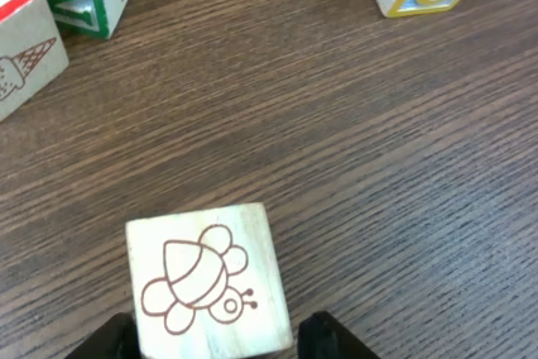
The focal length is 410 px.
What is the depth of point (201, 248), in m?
0.086
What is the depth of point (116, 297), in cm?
10.9
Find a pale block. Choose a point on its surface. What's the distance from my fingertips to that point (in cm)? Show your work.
Where the fingertips would meet: at (222, 335), depth: about 9.5 cm
Pale block: at (212, 315), depth: about 8.3 cm
Ahead = object depth - fingertip depth = 8.3 - 9.5 = -1.2 cm
Right of the fingertips: about -0.2 cm
Down from the fingertips: about -0.8 cm
Distance = sqrt(ahead^2 + right^2 + down^2) = sqrt((-1.2)^2 + (-0.2)^2 + (-0.8)^2) = 1.5 cm
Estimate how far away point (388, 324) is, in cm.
11.6
